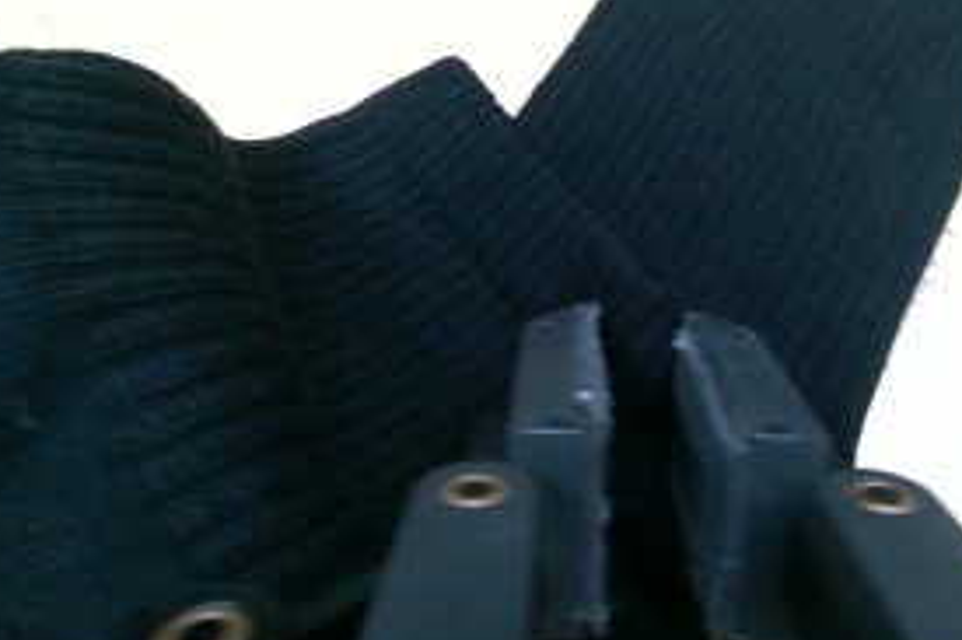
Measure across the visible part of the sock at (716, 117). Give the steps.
Actual size ≈ 6.9 cm
Edges: (565, 52), (947, 217)
Size in the image = √((947 - 565)² + (217 - 52)²) = 416 px
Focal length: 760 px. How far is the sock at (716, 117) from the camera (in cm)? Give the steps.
Distance = focal length × actual size / size in the image = 760 × 6.9 / 416 = 12.6 cm
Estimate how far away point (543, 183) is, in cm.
11.7
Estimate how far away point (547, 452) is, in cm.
7.6
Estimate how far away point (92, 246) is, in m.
0.090
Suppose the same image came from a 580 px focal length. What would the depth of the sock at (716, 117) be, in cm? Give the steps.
Distance = focal length × actual size / size in the image = 580 × 6.9 / 416 = 9.6 cm
